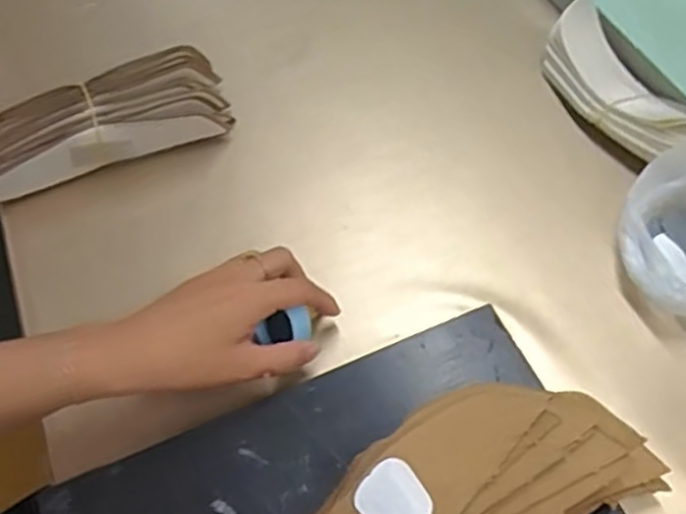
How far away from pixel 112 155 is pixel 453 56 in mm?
327

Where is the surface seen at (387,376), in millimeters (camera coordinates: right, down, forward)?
(29, 76, 447)

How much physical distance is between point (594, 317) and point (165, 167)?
0.357 m

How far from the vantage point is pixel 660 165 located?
508 mm

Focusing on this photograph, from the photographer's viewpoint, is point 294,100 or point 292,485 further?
point 294,100

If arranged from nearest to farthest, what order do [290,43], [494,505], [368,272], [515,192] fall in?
[494,505] → [368,272] → [515,192] → [290,43]

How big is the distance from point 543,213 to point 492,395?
212 millimetres

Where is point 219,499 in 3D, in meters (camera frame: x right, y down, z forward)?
(-0.071, 0.139, 0.408)

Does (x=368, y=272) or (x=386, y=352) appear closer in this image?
(x=386, y=352)

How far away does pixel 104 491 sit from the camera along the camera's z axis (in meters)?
0.413

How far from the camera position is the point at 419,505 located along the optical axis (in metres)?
0.362

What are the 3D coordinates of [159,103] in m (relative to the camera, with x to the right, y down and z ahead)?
(-0.141, -0.118, 0.541)

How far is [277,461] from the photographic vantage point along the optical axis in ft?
1.377

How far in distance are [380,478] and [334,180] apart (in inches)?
10.21

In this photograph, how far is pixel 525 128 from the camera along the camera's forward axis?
0.607m

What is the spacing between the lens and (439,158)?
1.911 ft

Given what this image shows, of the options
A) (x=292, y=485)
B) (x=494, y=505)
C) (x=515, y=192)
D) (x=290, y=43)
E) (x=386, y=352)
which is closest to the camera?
(x=494, y=505)

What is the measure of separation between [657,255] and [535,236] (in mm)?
90

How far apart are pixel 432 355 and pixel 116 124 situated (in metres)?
0.291

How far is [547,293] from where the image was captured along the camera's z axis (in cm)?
51.1

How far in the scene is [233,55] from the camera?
25.15 inches

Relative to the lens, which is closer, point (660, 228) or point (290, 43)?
point (660, 228)

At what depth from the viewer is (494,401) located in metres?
0.392
